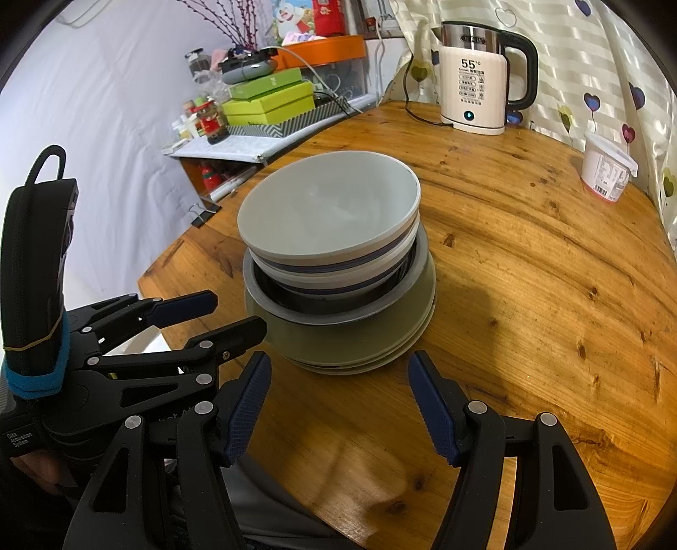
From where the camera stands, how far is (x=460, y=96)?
350 millimetres

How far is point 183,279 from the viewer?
283mm

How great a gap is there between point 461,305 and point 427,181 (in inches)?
7.40

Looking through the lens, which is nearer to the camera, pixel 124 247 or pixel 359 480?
pixel 359 480

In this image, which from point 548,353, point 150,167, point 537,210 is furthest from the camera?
point 150,167

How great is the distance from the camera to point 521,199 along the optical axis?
0.260 metres

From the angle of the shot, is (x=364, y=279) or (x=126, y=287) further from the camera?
(x=126, y=287)

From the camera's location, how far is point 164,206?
93.0 cm

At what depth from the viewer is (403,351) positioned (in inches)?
6.60

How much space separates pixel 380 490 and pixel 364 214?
18.2cm

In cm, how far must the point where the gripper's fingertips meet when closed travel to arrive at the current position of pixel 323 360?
3.1

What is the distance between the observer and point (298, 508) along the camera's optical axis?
0.133m

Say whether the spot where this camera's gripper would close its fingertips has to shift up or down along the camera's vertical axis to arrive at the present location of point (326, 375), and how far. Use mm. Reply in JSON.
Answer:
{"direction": "down", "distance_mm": 29}

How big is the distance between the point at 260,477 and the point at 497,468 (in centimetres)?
18.3

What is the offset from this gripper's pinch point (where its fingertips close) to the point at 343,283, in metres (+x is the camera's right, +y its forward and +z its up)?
(0.002, 0.002, 0.038)

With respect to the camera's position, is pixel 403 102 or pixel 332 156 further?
pixel 403 102

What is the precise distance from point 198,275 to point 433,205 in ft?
0.950

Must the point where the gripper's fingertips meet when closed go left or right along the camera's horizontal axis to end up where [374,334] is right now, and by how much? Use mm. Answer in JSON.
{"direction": "right", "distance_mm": 22}

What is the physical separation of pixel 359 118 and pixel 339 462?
61.7 centimetres

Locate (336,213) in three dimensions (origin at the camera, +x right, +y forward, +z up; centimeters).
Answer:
(-0.1, 17.2, 5.0)

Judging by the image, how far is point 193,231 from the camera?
34.5cm

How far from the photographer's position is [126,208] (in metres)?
0.783

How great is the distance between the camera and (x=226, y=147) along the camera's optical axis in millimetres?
576

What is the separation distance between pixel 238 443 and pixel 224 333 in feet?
0.240

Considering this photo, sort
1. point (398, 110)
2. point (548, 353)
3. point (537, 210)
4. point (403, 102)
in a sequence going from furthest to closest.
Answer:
point (403, 102) → point (398, 110) → point (537, 210) → point (548, 353)

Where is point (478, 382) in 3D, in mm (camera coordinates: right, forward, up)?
(100, 158, -68)

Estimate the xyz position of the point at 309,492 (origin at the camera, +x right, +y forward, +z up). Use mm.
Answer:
(-19, 133, -138)
